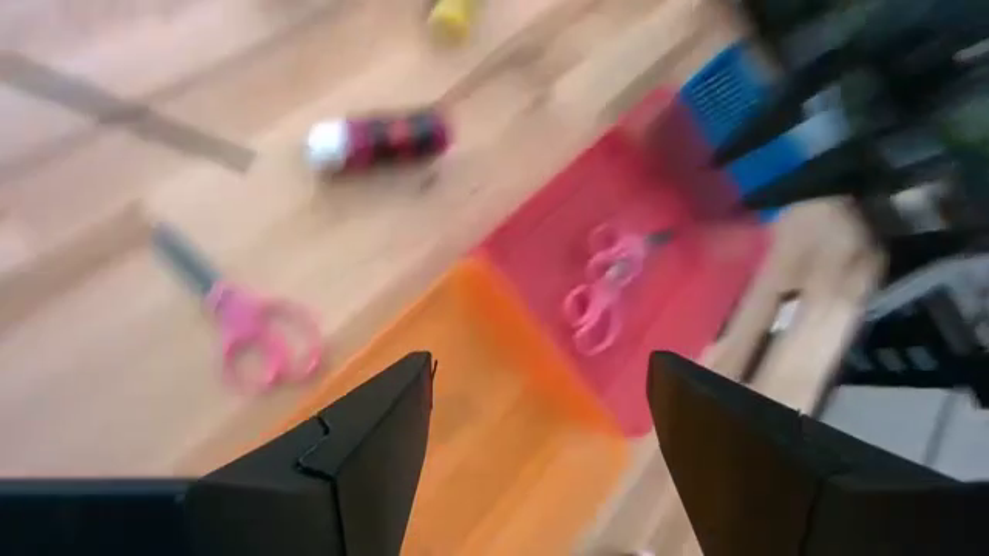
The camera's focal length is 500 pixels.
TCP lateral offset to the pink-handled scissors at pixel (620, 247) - 100 millimeters to the right
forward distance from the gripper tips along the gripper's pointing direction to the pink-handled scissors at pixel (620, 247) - 344 millimeters
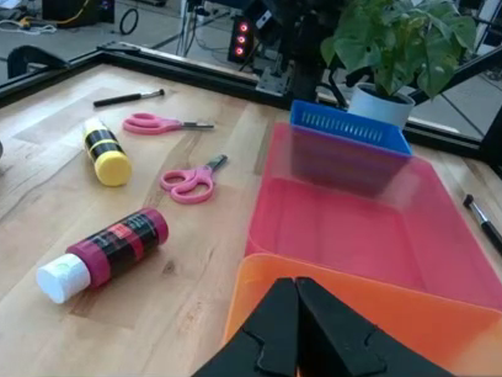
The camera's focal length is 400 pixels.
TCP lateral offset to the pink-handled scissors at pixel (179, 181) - 97 millimeters to the left
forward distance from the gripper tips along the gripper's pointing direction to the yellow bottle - 288 millimeters
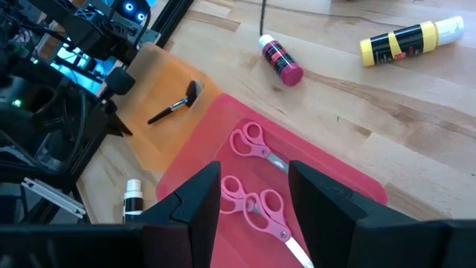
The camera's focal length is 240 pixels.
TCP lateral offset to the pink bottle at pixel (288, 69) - 62 millimeters to the right
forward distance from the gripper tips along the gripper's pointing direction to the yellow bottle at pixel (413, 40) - 197 millimeters
